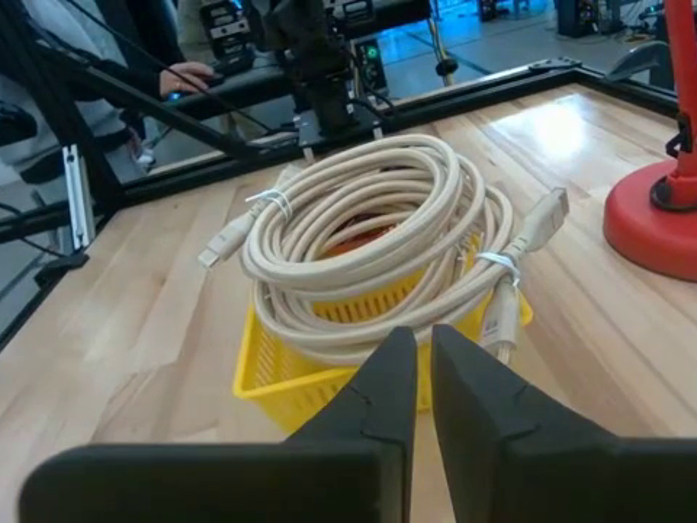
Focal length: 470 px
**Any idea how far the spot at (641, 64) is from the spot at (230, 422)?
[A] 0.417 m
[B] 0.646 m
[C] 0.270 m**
B

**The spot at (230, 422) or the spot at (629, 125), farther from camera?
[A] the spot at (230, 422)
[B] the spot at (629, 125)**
B

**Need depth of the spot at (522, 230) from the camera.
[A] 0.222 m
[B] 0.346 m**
A

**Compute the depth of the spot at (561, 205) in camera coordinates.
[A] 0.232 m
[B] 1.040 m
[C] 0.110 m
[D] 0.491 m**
A

